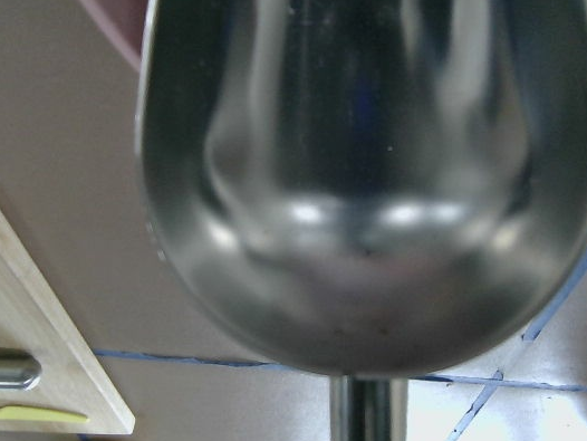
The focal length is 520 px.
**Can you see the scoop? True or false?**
True

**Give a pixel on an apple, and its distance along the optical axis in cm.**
Not visible

